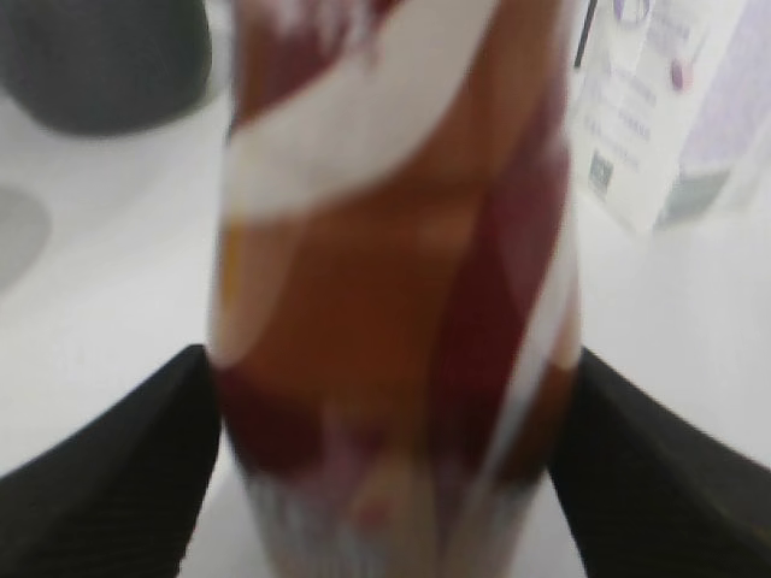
For the TCP to aim directly at the black cup at (x=94, y=66), the required in-plane correction is 10.5 cm to the left and 4.9 cm up.
The forward offset of the black cup at (x=94, y=66) from the gripper's fingertips along the approach axis is 13.8 cm.
